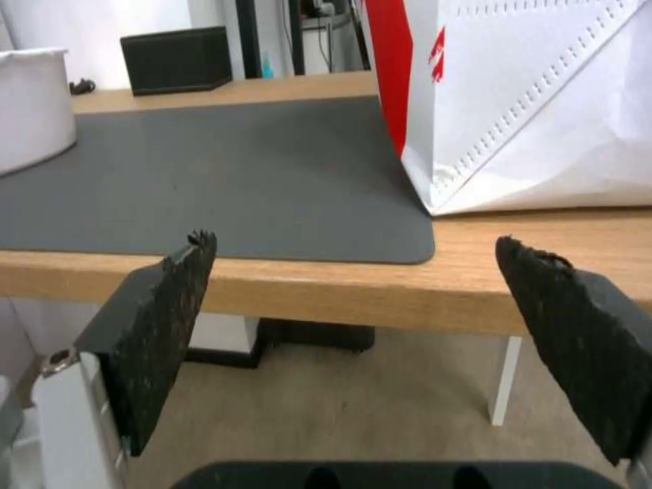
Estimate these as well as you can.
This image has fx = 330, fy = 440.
**Question:** Find the light-wood counter. Give the pixel, then the depth in mm.
**Answer:** (326, 292), 202 millimeters

